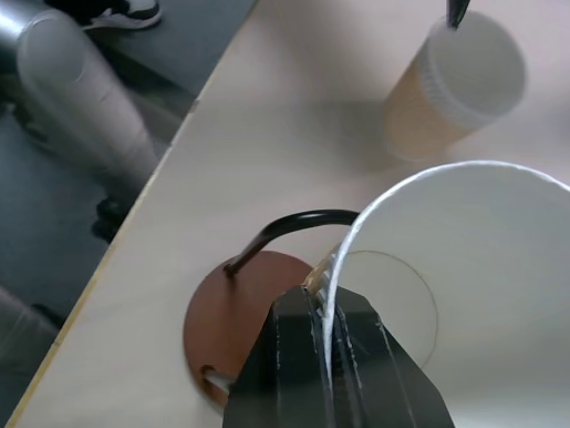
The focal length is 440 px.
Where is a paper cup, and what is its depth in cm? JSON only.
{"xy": [429, 105], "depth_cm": 26.9}
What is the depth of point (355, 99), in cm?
34.4
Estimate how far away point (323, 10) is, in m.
0.35
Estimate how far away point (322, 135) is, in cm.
33.0
